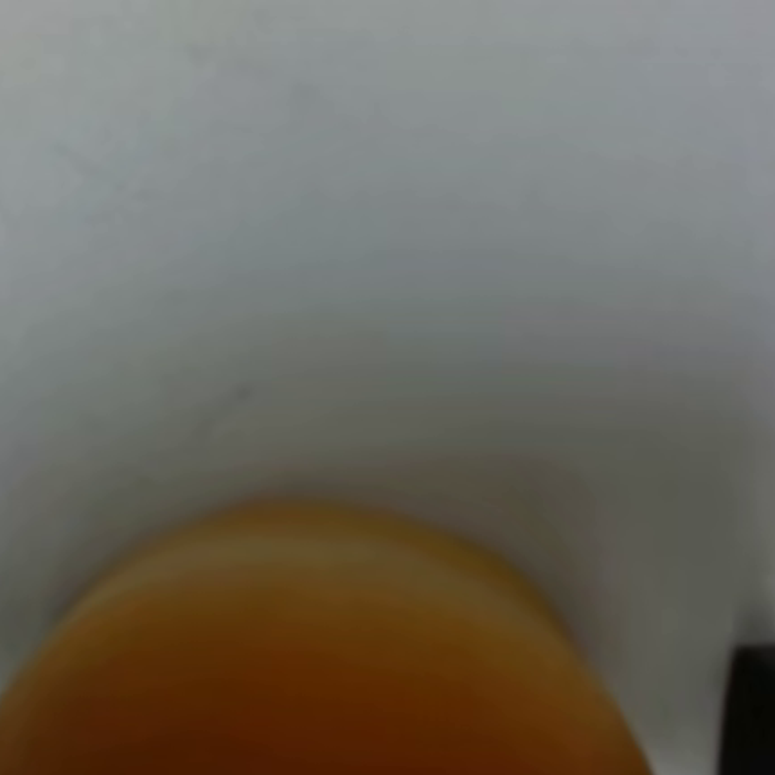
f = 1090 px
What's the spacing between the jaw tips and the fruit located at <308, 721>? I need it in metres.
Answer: 0.032
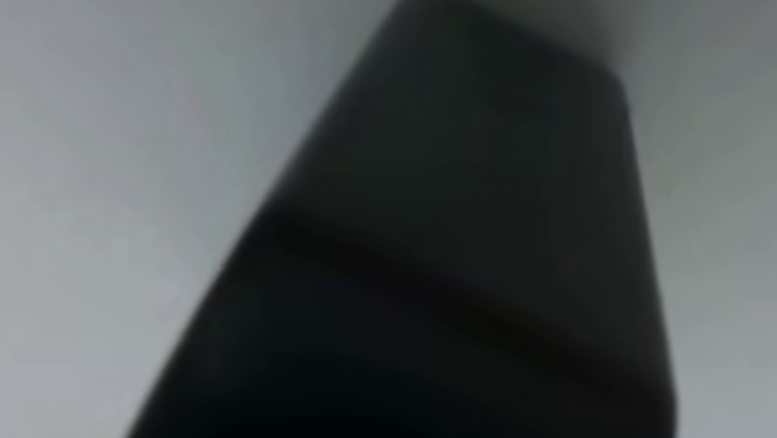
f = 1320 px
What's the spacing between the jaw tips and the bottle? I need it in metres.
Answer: 0.033
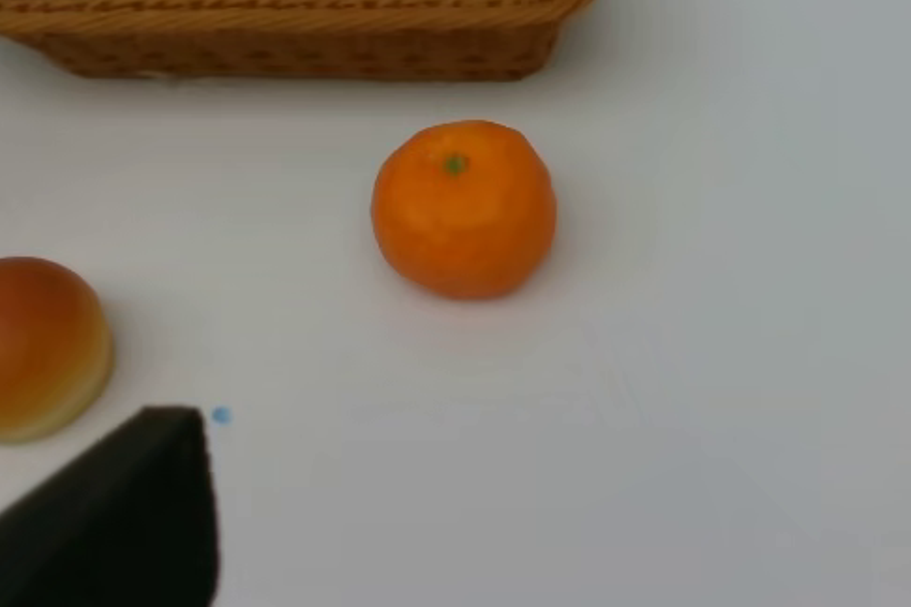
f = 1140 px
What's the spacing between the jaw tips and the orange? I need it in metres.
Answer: 0.313
